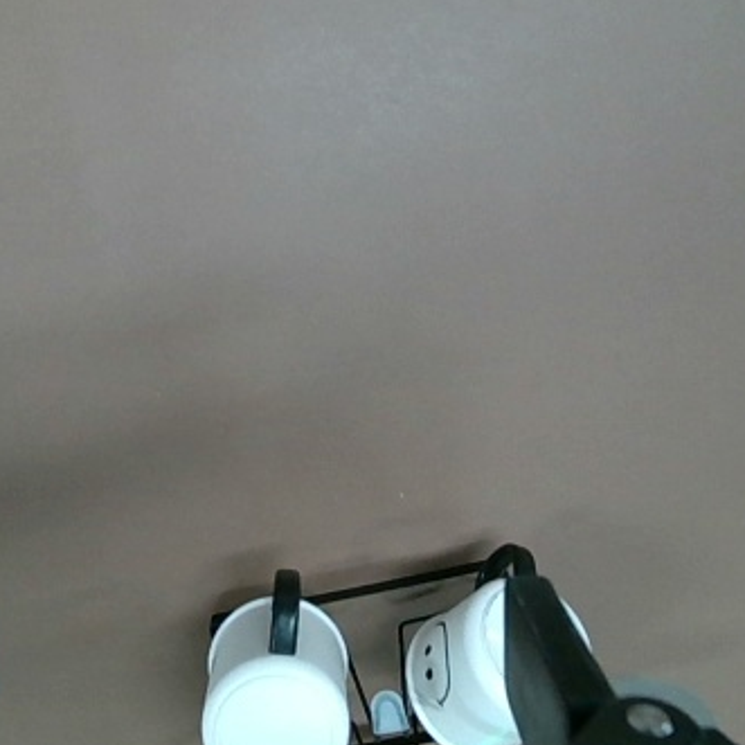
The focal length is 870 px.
Euclidean distance to the cup seen at [273, 714] from fingertips:
397 millimeters
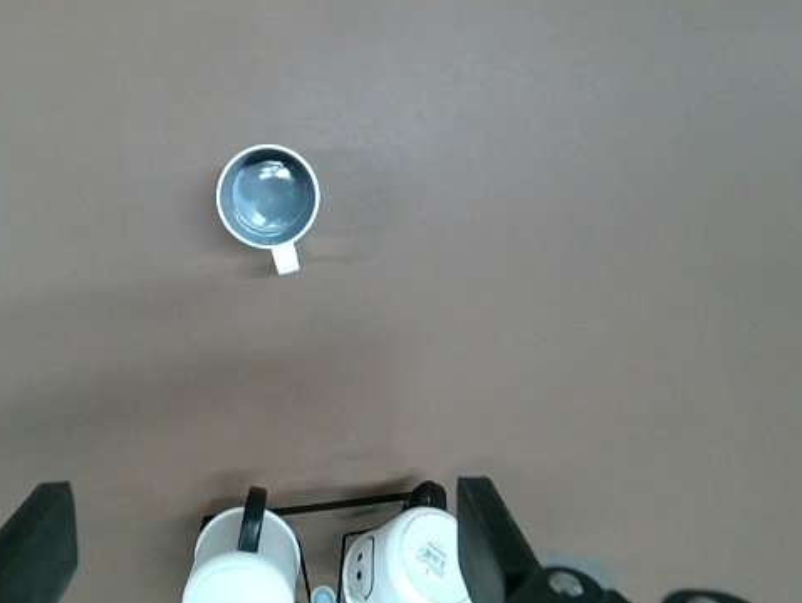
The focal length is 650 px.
Euclidean distance to the cup seen at [265, 188] from fingertips:
423 millimeters
